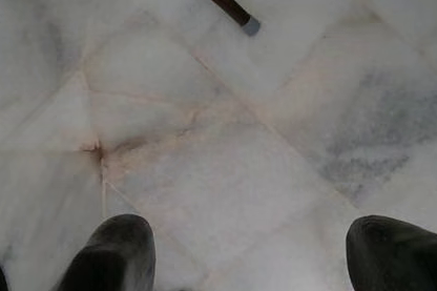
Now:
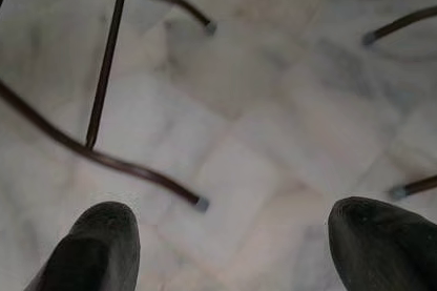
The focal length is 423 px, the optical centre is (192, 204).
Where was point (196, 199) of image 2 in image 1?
[246, 19]
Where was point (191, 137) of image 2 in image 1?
out of view
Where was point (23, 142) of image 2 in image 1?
out of view
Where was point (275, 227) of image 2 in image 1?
[331, 65]
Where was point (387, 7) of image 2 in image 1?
out of view
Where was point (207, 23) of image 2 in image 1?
out of view
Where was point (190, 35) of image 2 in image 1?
out of view
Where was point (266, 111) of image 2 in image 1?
out of view
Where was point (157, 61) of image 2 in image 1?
out of view
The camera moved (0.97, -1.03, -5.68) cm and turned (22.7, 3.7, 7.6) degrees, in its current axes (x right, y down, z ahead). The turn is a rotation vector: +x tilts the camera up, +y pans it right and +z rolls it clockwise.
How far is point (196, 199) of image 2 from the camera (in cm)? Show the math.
In image 1: (246, 19)
Lens distortion: small
With the camera's turn undone = (246, 19) rotated by (-22.7, -3.7, -7.6) degrees = (203, 194)
Shift in x = 203 - 196 = 7 px, too small to triangulate
Estimated depth ~ 76.5 cm
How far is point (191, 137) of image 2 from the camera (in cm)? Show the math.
In image 1: out of view, so can't triangulate
Estimated depth ~ 86.6 cm
